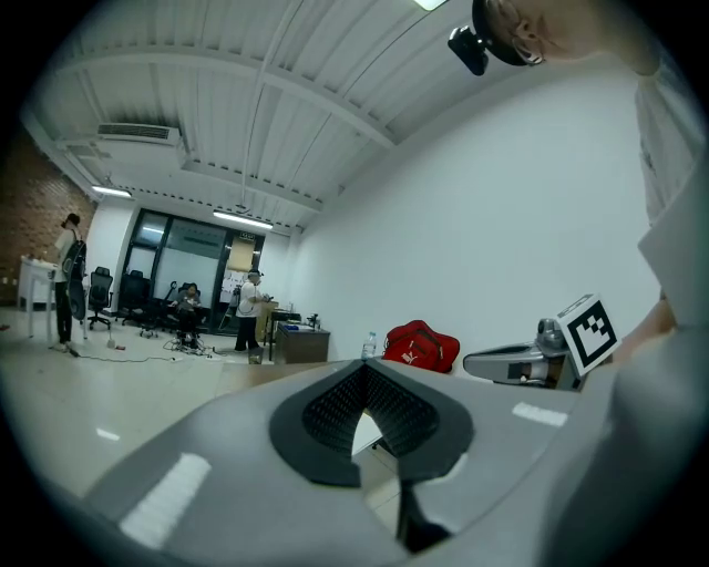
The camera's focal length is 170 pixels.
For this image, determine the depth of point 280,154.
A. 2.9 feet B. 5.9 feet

B.

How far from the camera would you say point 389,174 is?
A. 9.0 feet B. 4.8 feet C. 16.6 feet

B.

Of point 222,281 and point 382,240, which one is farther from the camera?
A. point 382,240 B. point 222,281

B.

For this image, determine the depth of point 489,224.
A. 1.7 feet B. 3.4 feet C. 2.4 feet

C.

